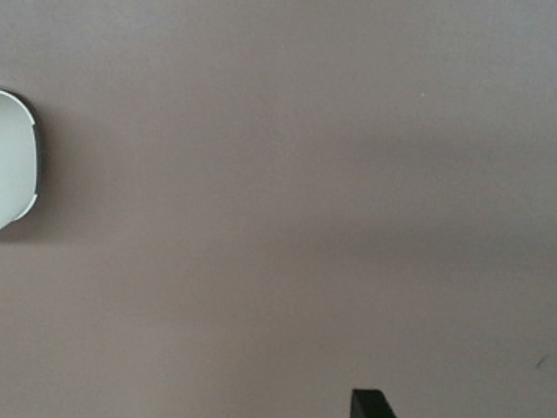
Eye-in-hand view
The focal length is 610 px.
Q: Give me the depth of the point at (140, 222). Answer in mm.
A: 621mm
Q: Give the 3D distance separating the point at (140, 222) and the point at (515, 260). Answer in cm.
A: 38.8cm
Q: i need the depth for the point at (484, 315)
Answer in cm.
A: 66.7cm
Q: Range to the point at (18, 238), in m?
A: 0.617m
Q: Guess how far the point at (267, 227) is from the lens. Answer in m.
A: 0.630m
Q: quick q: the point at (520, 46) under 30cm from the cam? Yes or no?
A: no
